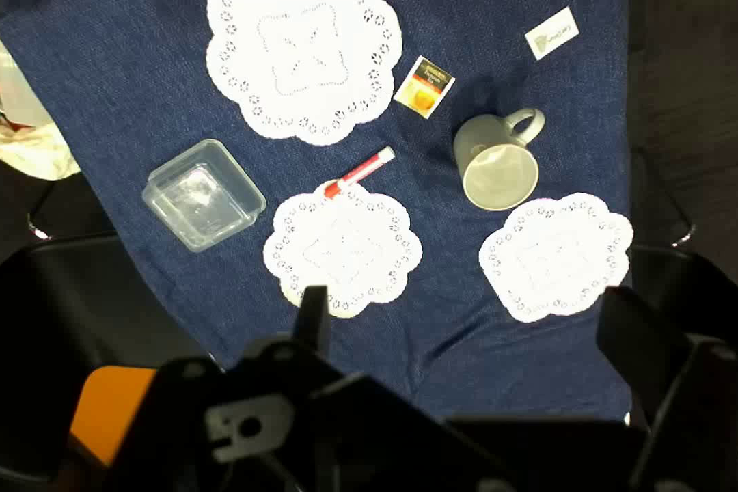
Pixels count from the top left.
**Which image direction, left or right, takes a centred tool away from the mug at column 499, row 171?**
left

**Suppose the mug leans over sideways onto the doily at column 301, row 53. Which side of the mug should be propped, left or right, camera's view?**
left

